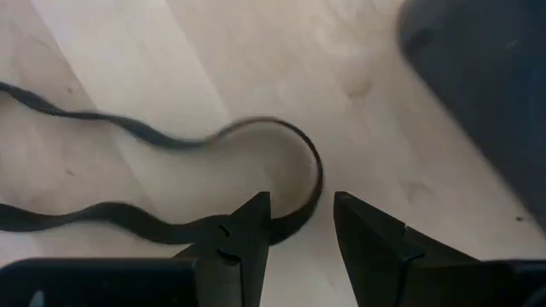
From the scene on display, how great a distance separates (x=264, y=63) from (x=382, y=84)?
51 millimetres

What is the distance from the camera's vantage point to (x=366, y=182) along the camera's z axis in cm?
11.7

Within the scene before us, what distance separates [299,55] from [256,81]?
2.1 cm

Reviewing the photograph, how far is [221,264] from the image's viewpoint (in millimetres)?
45

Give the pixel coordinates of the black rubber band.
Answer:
[171,226]

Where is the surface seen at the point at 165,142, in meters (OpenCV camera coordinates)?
(-0.044, -0.005, 0.112)

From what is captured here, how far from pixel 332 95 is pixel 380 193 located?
4.6cm

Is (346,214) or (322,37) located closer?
(346,214)

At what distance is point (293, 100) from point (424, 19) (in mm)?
68

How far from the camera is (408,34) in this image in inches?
4.65

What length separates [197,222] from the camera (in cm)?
11.2

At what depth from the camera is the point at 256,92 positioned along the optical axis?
115mm

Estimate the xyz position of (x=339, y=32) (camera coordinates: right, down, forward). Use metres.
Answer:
(0.028, -0.052, 0.117)

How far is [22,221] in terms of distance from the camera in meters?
0.108

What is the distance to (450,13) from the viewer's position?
0.393 feet

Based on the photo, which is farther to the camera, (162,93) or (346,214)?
(162,93)

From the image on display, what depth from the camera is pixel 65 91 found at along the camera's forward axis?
0.363 ft
